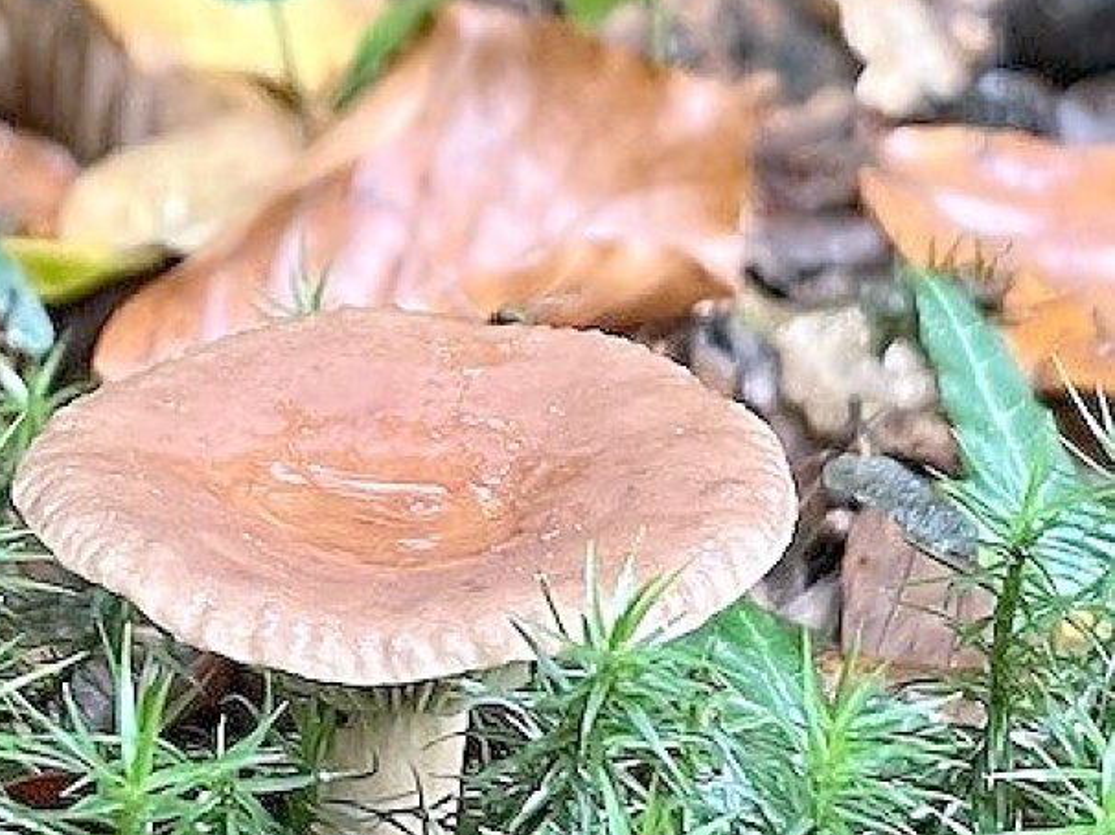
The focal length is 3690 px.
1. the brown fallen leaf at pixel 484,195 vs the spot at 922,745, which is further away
the brown fallen leaf at pixel 484,195
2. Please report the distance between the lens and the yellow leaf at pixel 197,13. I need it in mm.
418 mm
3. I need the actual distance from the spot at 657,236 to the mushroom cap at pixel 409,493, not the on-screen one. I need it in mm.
82 mm
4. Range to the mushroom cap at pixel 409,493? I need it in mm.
288 mm
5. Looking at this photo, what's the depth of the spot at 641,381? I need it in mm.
293 mm
